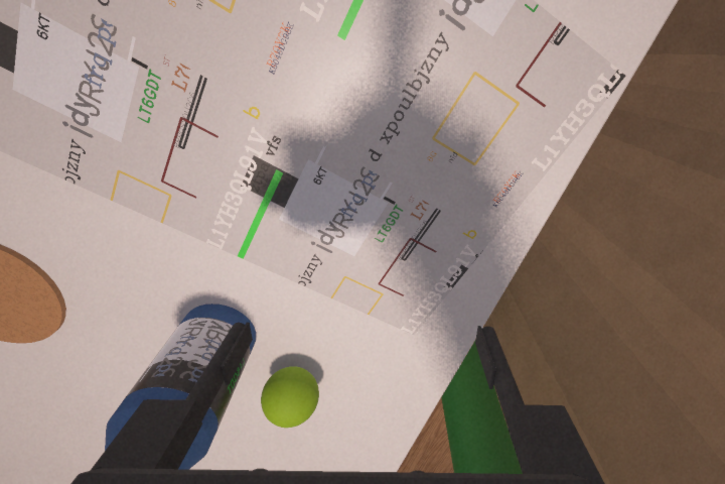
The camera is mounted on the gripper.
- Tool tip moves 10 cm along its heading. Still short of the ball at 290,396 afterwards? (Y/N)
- N
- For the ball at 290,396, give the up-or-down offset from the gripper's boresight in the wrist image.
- A correction of 10.8 cm down.
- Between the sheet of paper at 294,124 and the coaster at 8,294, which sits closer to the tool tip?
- It's the sheet of paper.
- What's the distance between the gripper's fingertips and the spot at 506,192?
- The spot at 506,192 is 12.8 cm away.
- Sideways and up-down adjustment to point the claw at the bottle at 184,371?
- Shift 10.7 cm to the left and 5.5 cm down.
